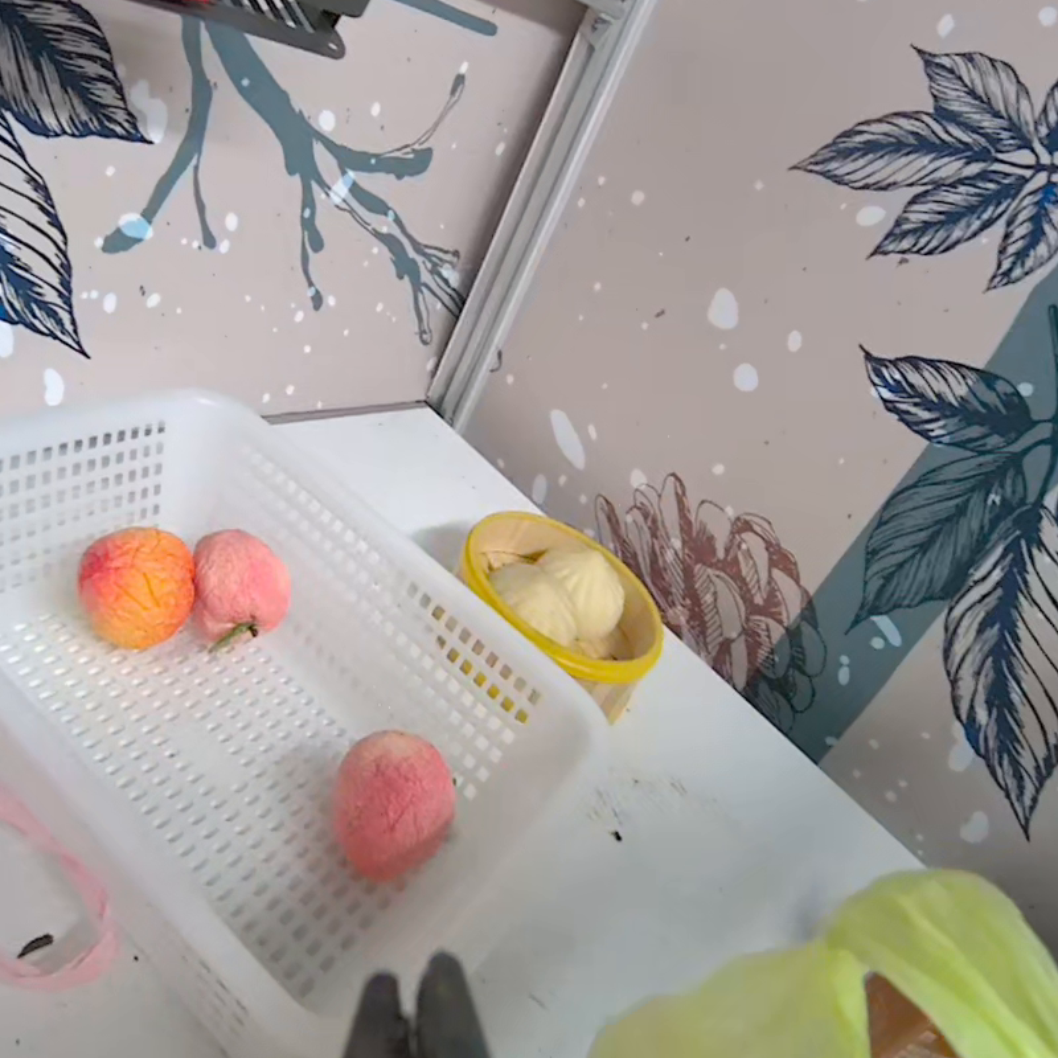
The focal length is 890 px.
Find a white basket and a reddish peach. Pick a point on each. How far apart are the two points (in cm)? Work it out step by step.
White basket: pixel (180, 745), depth ≈ 49.6 cm
Reddish peach: pixel (392, 784), depth ≈ 45.3 cm
Difference in the image plane ≈ 11.8 cm
Depth difference = 49.6 - 45.3 = 4.3 cm
Total distance = √(difference in the image plane² + depth difference²) = √(11.8² + 4.3²) = 12.6 cm
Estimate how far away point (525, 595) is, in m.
0.628
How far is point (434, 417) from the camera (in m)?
0.967
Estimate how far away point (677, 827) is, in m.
0.610
